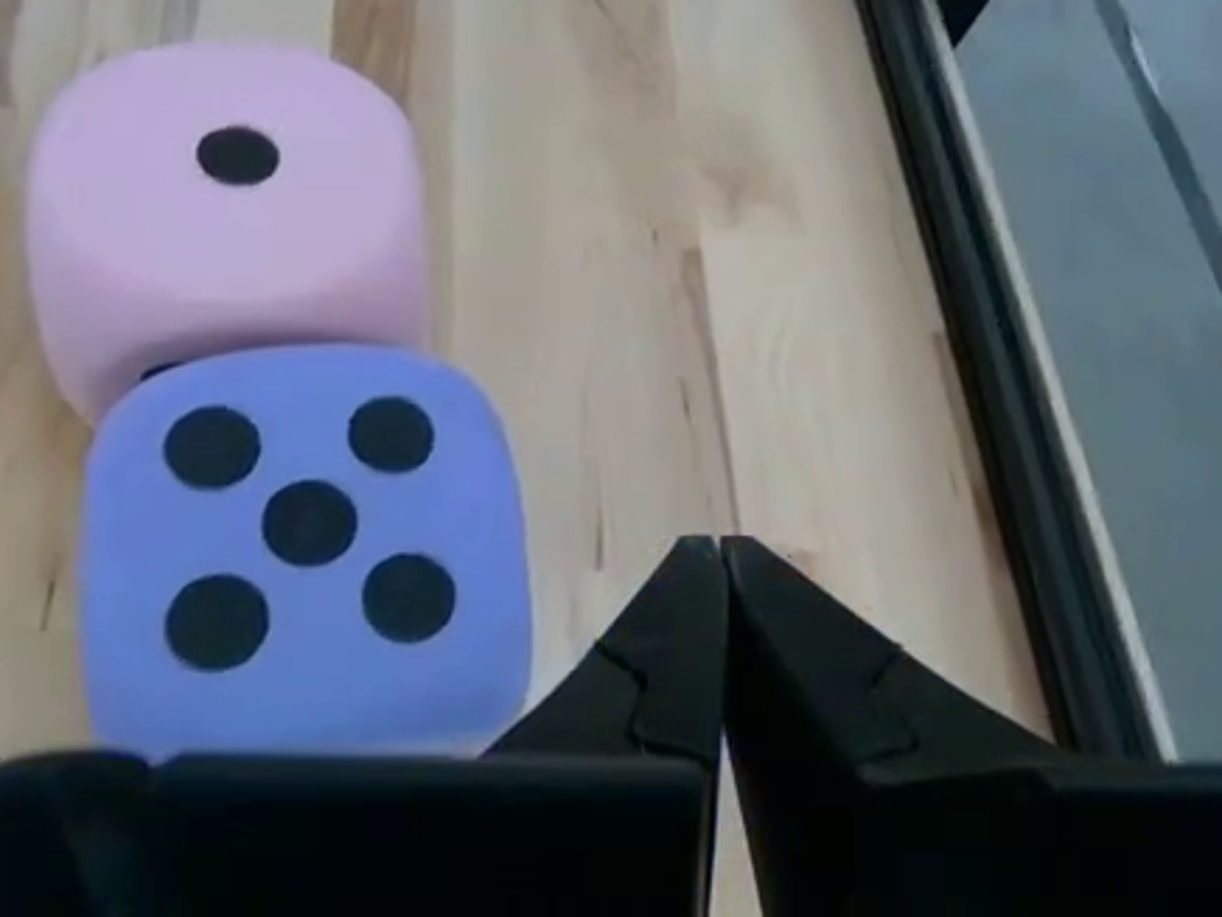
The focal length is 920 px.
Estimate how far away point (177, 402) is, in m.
0.172
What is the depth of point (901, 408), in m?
0.321
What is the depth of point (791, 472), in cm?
29.7
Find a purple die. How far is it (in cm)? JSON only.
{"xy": [309, 553], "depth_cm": 16.5}
